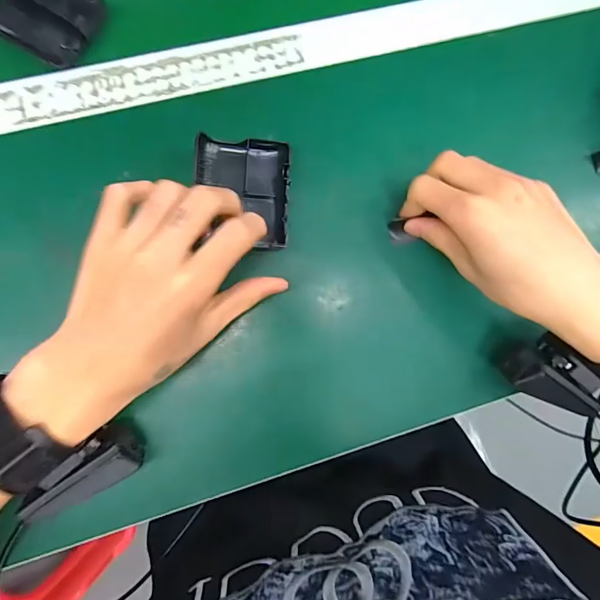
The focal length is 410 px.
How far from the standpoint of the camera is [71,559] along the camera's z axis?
2.578 feet

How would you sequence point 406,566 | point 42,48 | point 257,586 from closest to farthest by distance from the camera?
point 406,566 → point 257,586 → point 42,48

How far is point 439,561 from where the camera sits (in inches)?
9.21

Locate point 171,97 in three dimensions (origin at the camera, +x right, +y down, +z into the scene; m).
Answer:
(-0.103, -0.164, 0.313)

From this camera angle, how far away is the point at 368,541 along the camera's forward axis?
0.872 ft

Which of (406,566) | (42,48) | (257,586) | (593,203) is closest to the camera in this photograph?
(406,566)

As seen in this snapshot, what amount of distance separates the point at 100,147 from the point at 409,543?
35.3cm

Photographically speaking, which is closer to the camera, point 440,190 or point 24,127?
point 440,190

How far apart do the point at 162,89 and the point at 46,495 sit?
0.292 metres

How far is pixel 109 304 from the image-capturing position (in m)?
0.224

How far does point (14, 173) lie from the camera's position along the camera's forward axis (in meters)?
0.304

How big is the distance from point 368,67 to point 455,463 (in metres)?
0.333

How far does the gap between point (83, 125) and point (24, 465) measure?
0.785 feet

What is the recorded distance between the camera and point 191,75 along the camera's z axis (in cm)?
31.3

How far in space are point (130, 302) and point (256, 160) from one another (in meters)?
0.141

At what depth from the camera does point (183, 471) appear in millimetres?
326

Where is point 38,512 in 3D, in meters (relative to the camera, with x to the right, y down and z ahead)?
(-0.160, 0.127, 0.270)

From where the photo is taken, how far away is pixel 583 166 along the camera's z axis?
34.3 centimetres

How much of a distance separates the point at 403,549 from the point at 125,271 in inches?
8.60

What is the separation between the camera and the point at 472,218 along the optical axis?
24.4 cm

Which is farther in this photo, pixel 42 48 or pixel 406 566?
pixel 42 48

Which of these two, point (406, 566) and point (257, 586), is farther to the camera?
point (257, 586)

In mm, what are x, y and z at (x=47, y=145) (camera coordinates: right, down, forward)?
(-195, -122, 307)
